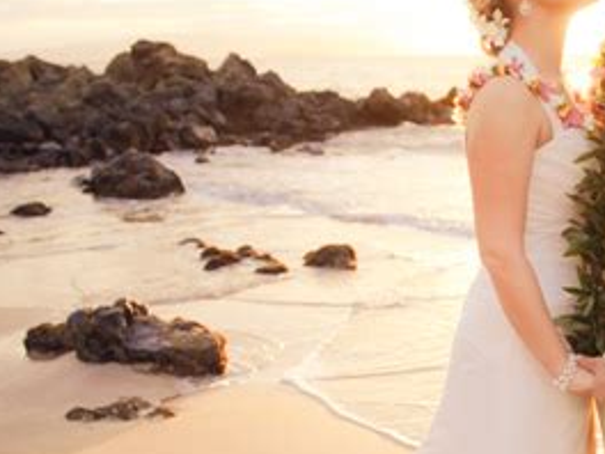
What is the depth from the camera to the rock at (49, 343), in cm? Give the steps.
Edge pixels: (22, 342), (70, 342)
True size across the view ≈ 35.4 cm
Size in pixels = 70 − 22 = 48 px
Focal length ≈ 1060 px
Depth = focal length × true size ÷ size in pixels = 1060 × 35.4 ÷ 48 = 781.8 cm
